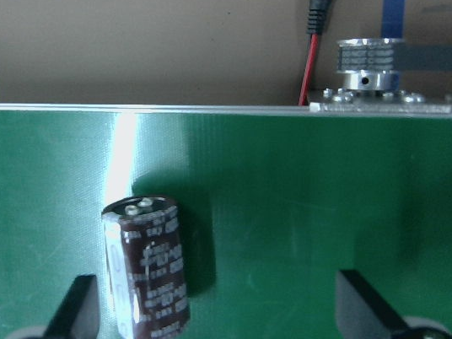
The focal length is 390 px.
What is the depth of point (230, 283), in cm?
17.4
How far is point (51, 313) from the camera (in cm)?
19.8
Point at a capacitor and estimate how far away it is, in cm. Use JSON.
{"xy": [144, 254], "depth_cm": 15.4}
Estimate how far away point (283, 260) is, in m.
0.17
